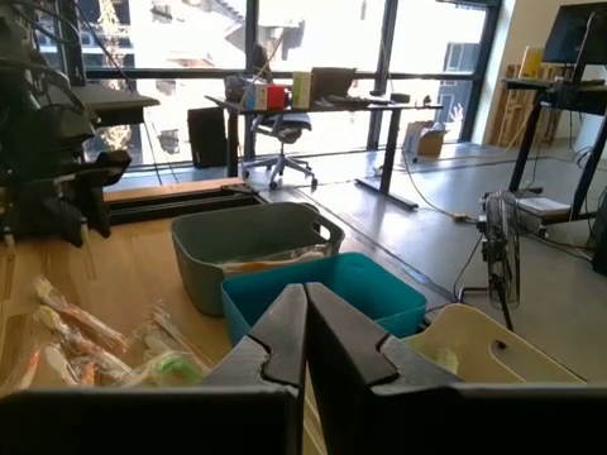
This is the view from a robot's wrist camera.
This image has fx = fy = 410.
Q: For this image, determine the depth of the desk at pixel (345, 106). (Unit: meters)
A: Approximately 2.584 m
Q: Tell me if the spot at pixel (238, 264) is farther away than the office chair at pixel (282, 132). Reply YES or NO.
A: NO
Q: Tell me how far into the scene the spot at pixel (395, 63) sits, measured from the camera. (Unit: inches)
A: Approximately 169.6 in
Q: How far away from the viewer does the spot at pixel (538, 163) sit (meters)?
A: Approximately 4.177 m
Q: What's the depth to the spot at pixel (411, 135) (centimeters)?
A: Approximately 455.6 cm
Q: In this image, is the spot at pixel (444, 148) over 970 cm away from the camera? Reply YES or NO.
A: NO
